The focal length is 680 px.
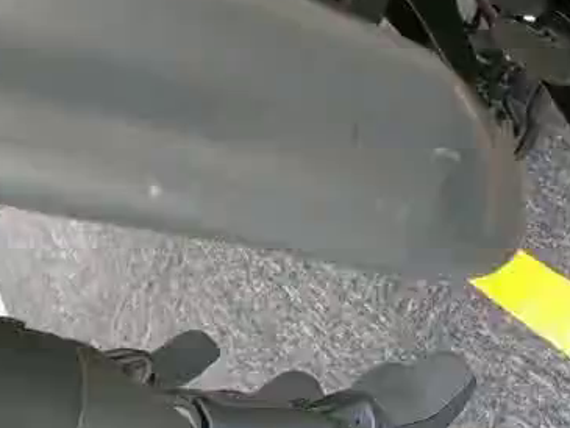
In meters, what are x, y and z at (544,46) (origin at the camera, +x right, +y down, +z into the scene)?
(0.100, -0.065, 0.257)

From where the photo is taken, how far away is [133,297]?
82.6cm

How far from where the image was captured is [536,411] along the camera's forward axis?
42.0 centimetres

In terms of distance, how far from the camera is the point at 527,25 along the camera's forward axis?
0.253 meters

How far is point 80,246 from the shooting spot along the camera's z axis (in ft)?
3.175

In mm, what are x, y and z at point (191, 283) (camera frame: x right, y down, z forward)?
(-100, 74, 725)

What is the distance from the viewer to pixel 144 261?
811 millimetres

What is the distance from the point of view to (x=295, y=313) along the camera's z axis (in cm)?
59.1

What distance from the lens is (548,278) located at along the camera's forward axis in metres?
0.419

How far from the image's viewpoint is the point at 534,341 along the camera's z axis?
0.424 meters

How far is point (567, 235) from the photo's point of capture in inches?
16.14
